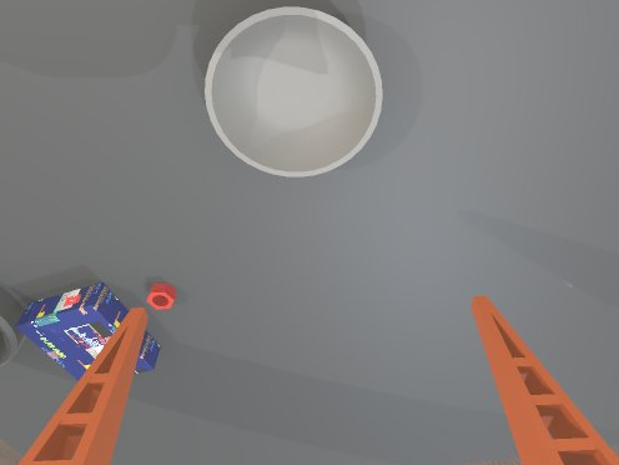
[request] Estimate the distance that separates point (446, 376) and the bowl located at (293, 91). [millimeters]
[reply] 275mm
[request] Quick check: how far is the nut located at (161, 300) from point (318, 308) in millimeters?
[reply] 109mm
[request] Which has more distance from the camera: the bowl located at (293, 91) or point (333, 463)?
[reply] point (333, 463)
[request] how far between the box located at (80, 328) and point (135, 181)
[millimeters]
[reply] 115mm
